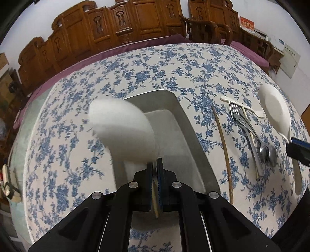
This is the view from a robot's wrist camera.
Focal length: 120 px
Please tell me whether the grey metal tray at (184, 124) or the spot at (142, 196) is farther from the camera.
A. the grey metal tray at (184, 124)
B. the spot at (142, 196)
A

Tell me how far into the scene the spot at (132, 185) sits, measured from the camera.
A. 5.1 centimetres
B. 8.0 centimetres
B

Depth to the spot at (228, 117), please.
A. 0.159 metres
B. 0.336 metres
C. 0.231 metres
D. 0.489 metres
C

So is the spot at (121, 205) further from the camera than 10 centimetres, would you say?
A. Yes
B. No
B

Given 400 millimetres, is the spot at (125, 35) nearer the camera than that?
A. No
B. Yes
A

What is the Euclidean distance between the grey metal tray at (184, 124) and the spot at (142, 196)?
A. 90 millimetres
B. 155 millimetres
B

